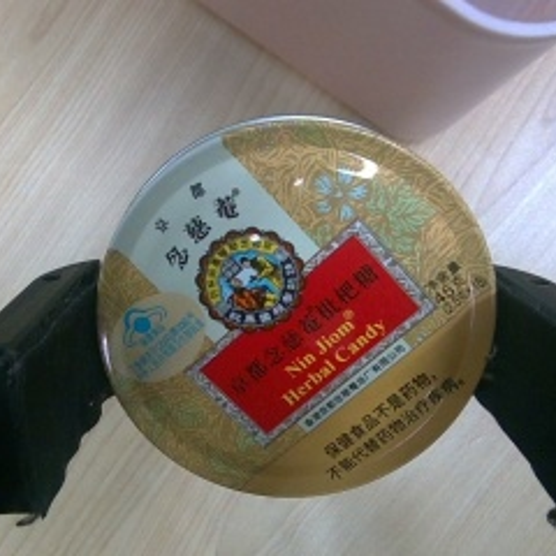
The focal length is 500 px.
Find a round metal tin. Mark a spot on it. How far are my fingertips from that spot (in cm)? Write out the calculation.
Where the fingertips would meet: pixel (283, 311), depth ~ 11.4 cm
Round metal tin: pixel (297, 295), depth ~ 8.2 cm
Ahead = object depth - fingertip depth = 8.2 - 11.4 = -3.2 cm
Right of the fingertips ~ 0.0 cm
Down from the fingertips ~ -0.5 cm
Straight-line distance = sqrt(ahead**2 + right**2 + down**2) = sqrt((-3.2)**2 + 0.0**2 + (-0.5)**2) = 3.2 cm
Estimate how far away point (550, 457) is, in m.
0.076
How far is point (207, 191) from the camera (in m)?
0.079
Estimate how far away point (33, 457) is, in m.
0.069
